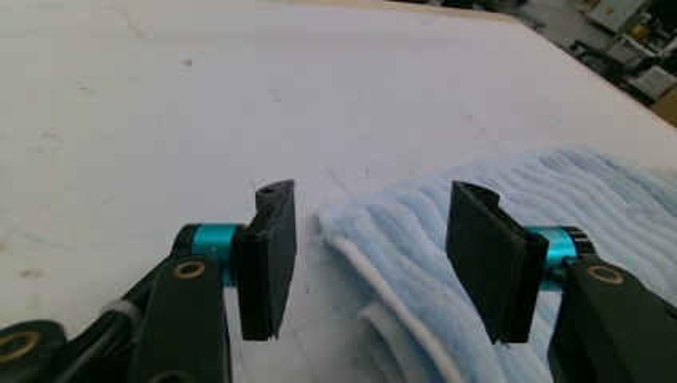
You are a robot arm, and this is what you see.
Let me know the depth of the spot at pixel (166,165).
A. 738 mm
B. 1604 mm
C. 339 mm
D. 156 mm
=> D
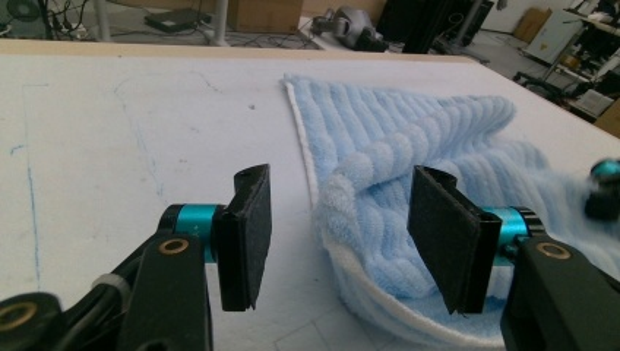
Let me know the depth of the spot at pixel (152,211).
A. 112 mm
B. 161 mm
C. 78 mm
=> B
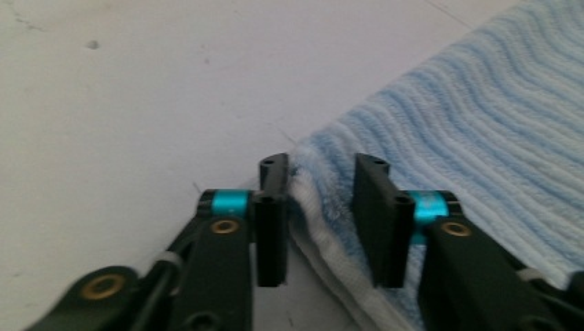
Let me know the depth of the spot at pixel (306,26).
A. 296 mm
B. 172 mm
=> B
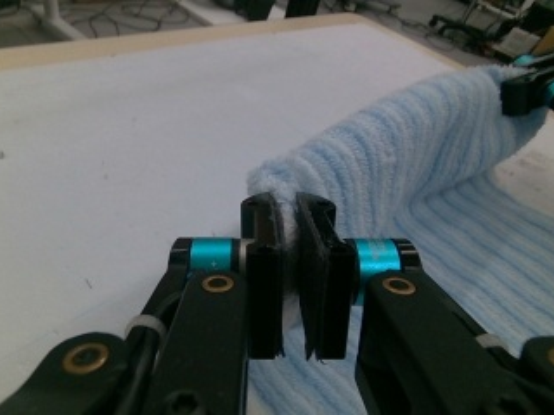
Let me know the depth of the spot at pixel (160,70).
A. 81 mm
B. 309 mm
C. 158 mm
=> B
